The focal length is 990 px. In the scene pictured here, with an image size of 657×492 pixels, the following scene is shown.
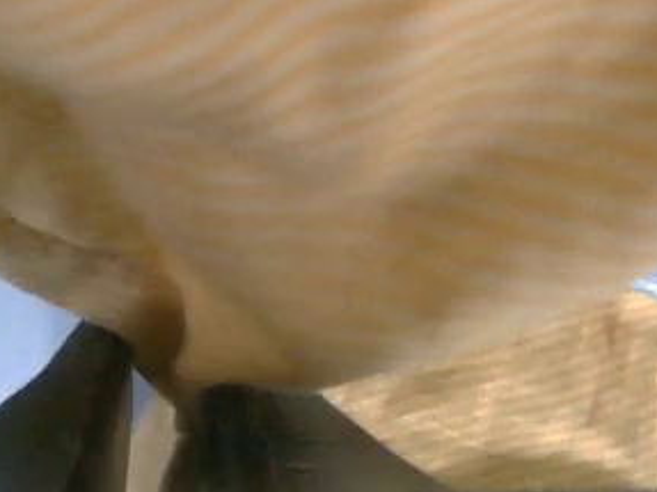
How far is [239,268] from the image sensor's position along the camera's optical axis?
10.4 centimetres

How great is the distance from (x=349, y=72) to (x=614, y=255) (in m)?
0.031

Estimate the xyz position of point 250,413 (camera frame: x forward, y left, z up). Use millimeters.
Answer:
(100, 8, -17)

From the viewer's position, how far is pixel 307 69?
8.6 cm

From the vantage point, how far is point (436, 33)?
3.38 inches

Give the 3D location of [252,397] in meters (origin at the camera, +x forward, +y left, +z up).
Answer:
(0.106, 0.008, -0.016)

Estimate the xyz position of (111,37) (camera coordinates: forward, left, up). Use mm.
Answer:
(83, 19, 18)

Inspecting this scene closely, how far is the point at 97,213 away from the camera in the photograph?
0.346 feet

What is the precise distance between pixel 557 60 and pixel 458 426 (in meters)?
0.115

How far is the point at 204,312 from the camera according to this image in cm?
11.0

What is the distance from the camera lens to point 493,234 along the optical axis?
9.8 cm

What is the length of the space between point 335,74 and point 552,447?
0.427 feet

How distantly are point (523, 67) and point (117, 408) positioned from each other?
56mm

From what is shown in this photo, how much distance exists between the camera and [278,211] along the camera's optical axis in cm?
9.9

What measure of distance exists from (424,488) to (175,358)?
0.042 meters

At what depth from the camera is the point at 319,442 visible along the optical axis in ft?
0.303

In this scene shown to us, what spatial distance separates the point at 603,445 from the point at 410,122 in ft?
0.419

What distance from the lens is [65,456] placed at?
0.085 metres
